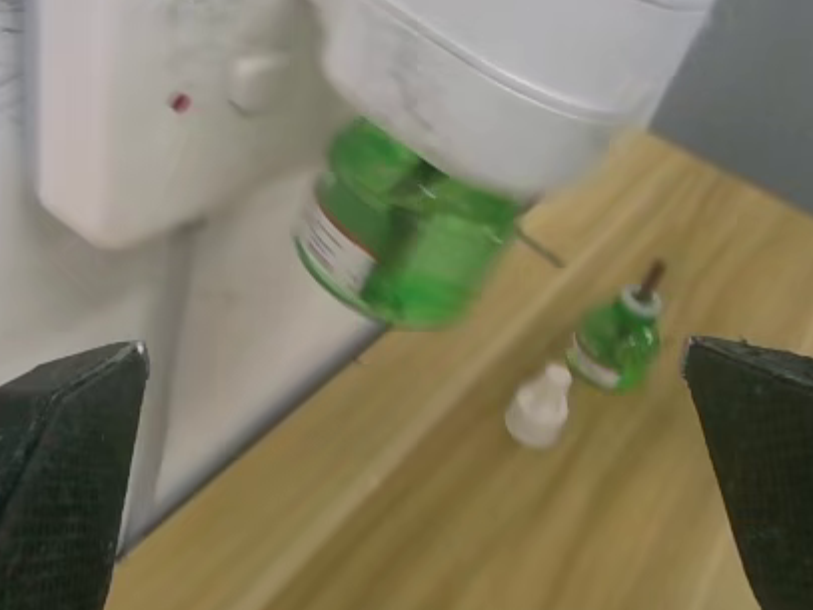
For a vector drawn from the small white cap @ column 538, row 411 to the green translucent bottle @ column 396, row 235 in image coordinates, does its horizontal component point right or left?
(a) left (b) right
Answer: a
Would the horizontal pixel coordinate of the centre be larger than that of the small white cap @ column 538, row 411?
(a) no (b) yes
Answer: a
In image coordinates where y increases downward, which object has the smaller y value: the small white cap @ column 538, row 411 or the green translucent bottle @ column 396, row 235?
(a) the green translucent bottle (b) the small white cap
Answer: a
